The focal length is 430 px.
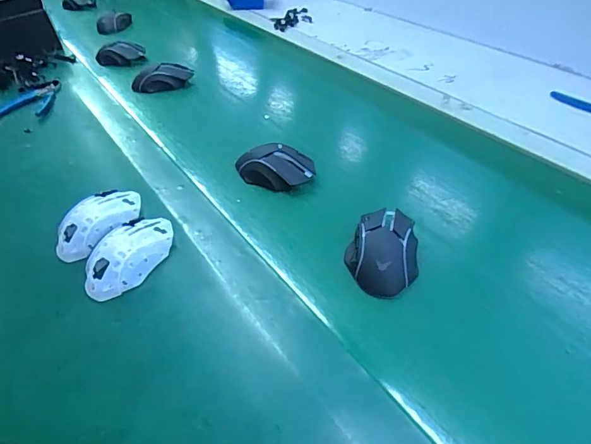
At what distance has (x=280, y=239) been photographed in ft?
1.716

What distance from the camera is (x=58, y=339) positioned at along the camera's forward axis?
0.433 m

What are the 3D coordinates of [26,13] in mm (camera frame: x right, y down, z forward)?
(-605, -467, 968)

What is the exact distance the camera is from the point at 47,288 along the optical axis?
0.480 m

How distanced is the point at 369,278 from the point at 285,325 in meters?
0.104

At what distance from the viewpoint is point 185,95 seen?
2.681ft

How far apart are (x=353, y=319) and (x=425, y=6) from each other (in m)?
1.263

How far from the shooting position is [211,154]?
2.211 ft

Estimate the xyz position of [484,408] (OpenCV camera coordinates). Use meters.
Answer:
(0.159, 0.156, 0.361)

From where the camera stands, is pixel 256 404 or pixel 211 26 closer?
pixel 256 404

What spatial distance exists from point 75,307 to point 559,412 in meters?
0.467

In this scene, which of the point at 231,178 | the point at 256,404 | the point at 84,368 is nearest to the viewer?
the point at 256,404

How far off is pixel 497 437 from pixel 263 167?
0.397 m

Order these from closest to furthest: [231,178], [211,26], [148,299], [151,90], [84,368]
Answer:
[84,368] < [148,299] < [231,178] < [151,90] < [211,26]

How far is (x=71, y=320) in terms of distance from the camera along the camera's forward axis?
44.9 cm

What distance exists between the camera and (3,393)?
392mm

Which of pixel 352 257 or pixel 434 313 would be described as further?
pixel 352 257

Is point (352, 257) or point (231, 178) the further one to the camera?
point (231, 178)

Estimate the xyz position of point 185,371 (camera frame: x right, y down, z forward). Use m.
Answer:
(-0.101, 0.138, 0.399)

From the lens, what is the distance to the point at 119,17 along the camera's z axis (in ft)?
3.647

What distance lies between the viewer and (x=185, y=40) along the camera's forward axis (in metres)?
1.255

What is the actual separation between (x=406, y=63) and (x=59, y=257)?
0.704m

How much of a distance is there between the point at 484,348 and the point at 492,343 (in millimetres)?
11
